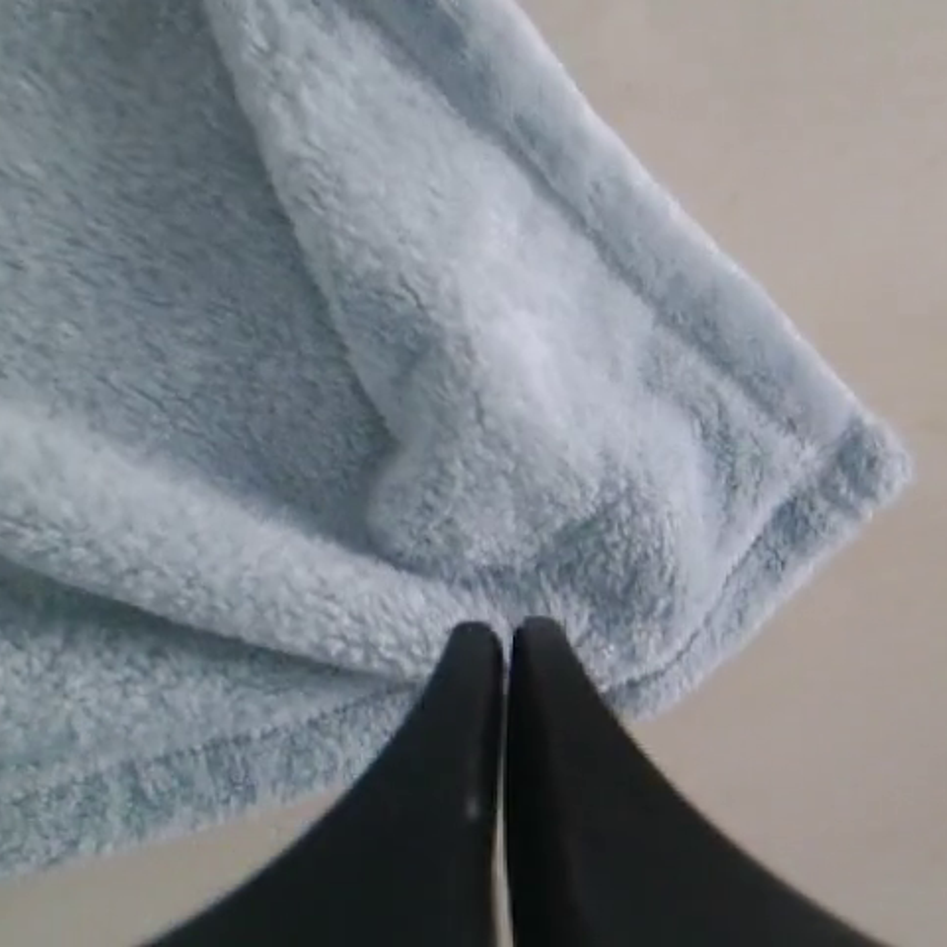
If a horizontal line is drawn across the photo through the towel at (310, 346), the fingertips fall below it.
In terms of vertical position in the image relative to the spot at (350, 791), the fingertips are further up.
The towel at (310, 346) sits 107 millimeters from the gripper's fingertips.
